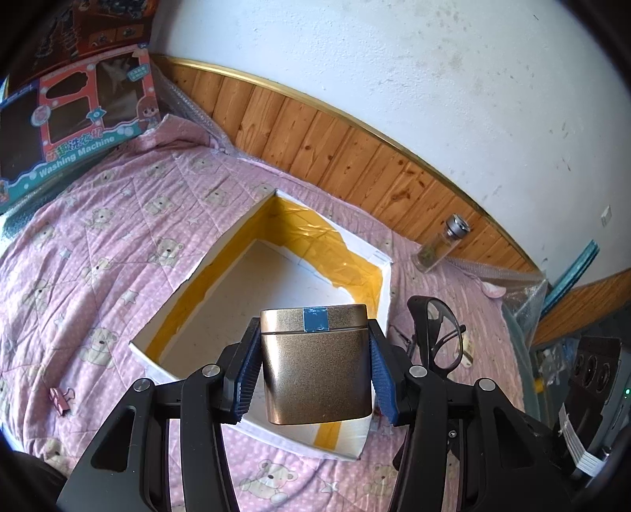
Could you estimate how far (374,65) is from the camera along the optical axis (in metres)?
0.431

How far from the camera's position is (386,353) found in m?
0.088

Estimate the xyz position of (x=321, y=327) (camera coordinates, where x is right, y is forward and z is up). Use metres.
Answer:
(0.004, 0.097, -0.027)

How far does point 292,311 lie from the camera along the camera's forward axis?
0.325 feet

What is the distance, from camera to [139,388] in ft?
0.196

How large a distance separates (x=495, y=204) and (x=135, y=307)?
94.5cm

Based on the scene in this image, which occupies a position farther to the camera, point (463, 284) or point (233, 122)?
point (463, 284)

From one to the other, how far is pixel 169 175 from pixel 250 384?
0.535m

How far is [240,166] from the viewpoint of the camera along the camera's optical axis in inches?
23.30

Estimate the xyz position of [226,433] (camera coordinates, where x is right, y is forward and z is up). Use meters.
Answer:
(-0.104, 0.227, -0.208)

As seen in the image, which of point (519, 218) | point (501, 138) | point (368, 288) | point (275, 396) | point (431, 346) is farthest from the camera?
point (519, 218)

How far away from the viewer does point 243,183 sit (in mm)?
549

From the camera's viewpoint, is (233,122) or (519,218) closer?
(233,122)

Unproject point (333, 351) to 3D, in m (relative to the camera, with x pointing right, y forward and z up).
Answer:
(0.009, 0.096, -0.038)

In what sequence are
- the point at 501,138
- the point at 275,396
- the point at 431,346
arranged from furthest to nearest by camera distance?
the point at 501,138 → the point at 431,346 → the point at 275,396

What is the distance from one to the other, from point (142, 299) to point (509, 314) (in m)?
1.234

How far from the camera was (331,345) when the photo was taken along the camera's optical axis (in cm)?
9.6

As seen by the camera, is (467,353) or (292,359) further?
(467,353)

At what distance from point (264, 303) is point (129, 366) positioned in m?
0.228

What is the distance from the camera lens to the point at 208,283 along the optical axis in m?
0.309

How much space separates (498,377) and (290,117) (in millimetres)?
941

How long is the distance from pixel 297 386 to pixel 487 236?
875 mm

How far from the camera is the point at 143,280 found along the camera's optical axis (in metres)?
0.298
